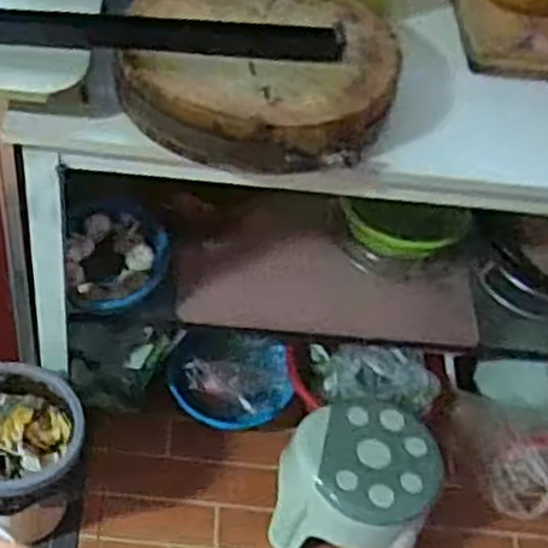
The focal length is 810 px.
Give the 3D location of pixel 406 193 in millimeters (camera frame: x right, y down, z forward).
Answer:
(179, -105, 1214)

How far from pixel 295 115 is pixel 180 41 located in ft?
0.928

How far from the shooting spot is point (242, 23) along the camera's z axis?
127.6cm

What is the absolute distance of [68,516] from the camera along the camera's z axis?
57.05 inches

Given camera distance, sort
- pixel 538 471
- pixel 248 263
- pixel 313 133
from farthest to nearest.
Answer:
pixel 248 263
pixel 538 471
pixel 313 133

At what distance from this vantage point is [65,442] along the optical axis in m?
1.312

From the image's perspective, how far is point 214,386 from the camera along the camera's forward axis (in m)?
1.639

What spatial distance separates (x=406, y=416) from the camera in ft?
4.959

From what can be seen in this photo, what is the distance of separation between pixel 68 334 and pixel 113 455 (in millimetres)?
262

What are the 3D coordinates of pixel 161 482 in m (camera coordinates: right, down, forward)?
(-0.220, 0.413, 1.554)

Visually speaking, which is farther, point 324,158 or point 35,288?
point 35,288

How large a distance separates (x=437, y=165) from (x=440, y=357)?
1.857 feet

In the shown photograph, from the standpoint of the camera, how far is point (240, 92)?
1114 mm

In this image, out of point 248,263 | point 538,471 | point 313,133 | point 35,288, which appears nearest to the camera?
point 313,133

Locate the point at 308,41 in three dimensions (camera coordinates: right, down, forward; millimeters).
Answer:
(41, -318, 1238)

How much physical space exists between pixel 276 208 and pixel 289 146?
2.004ft

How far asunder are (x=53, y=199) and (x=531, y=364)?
1.042m

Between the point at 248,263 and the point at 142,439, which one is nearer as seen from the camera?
the point at 142,439

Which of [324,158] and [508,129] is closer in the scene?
[324,158]

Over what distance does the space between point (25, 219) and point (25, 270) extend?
10.1cm

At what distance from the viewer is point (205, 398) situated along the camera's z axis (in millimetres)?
1631

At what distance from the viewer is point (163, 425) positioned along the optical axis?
159.8 cm

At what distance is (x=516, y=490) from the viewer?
1.555 meters
